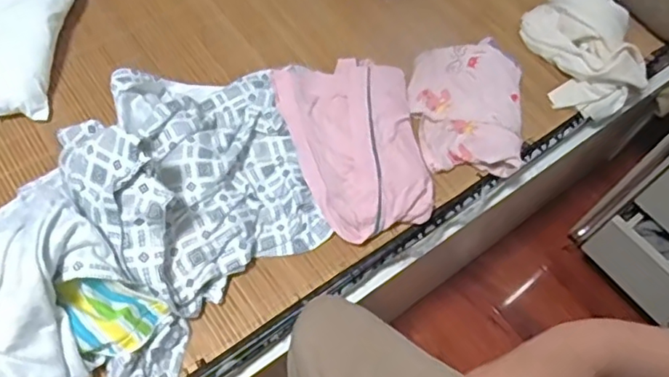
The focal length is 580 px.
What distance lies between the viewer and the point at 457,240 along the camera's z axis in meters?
1.221

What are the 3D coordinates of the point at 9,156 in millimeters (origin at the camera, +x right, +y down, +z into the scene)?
(-433, -42, 774)

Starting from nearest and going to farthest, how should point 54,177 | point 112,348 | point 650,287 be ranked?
point 112,348 → point 54,177 → point 650,287

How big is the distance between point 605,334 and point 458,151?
0.483 m

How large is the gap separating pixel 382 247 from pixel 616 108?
0.451 meters

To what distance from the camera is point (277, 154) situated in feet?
2.639

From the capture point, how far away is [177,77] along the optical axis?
2.854ft

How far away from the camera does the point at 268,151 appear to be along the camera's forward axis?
0.807 metres

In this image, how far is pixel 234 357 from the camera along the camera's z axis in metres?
0.688

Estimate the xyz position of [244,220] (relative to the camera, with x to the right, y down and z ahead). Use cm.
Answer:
(-11.2, 4.0, 72.2)

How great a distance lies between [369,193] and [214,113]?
0.250 metres

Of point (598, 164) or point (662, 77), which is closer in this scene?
point (662, 77)

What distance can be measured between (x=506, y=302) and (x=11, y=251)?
34.97 inches

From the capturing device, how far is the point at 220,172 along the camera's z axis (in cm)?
73.6

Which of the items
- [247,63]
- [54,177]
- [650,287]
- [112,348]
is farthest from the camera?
[650,287]

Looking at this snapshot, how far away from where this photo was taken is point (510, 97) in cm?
85.5

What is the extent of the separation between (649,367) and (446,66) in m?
0.608

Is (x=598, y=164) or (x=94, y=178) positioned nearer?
(x=94, y=178)

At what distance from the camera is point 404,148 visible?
80.3 cm

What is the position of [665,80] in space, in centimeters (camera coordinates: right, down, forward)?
(58.8, -19.2, 103.2)

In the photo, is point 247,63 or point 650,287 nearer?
point 247,63

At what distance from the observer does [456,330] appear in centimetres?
112.2

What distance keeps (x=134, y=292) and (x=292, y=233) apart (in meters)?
0.208
